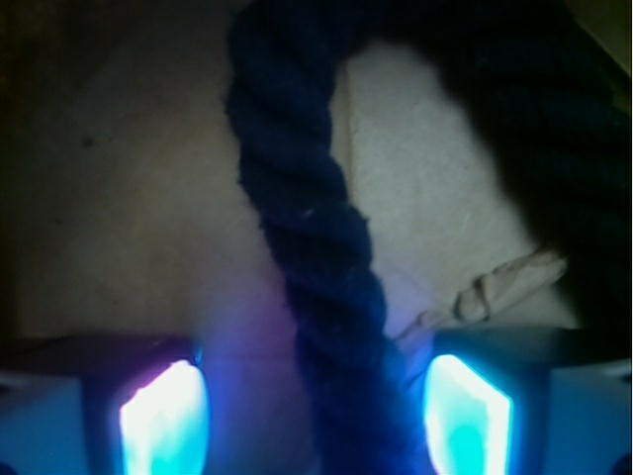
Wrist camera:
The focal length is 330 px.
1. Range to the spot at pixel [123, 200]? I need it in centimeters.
Close to 10.1 cm.
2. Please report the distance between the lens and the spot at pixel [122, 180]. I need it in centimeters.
Estimated at 10.1 cm.
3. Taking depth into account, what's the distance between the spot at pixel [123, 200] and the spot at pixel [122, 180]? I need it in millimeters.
I'd say 6 mm.
